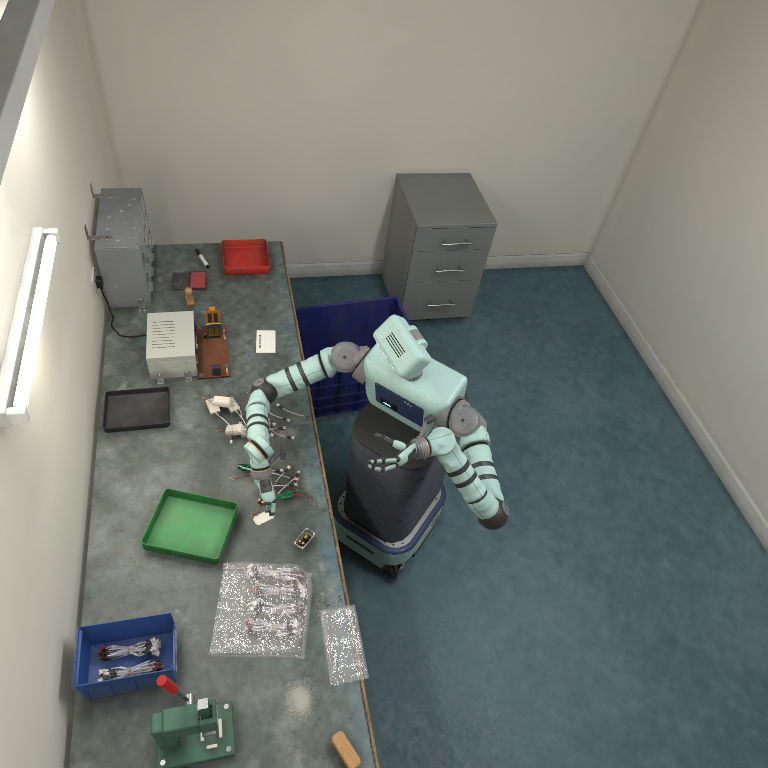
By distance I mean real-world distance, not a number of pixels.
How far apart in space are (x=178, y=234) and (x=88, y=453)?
186.2 cm

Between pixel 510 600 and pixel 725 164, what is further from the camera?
pixel 725 164

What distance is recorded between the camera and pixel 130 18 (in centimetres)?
277.1

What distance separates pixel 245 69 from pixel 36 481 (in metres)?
2.28

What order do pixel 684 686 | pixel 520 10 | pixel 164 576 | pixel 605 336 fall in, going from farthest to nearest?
1. pixel 605 336
2. pixel 520 10
3. pixel 684 686
4. pixel 164 576

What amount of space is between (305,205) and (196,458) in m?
1.97

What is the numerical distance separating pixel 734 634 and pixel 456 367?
73.26 inches

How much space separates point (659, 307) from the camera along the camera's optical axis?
3.76 metres

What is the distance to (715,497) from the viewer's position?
10.807ft

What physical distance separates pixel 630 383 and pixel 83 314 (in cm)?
295.1

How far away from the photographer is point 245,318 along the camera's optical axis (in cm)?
265.8

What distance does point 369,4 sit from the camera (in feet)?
9.62

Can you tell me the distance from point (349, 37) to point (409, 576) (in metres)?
2.51

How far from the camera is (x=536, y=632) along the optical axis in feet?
8.89

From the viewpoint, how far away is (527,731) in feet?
8.03

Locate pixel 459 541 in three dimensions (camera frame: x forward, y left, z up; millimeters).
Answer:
(2948, -349, -728)

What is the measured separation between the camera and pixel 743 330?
3160mm

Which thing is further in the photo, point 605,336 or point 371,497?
point 605,336

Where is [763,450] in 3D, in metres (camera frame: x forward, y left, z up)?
(3.101, -1.844, -0.323)

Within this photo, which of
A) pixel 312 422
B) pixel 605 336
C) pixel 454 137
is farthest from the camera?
pixel 605 336

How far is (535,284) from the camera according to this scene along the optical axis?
14.051 ft

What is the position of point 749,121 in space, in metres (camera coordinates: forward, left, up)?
(3.021, -1.730, 1.243)

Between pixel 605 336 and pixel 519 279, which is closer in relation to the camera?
pixel 605 336
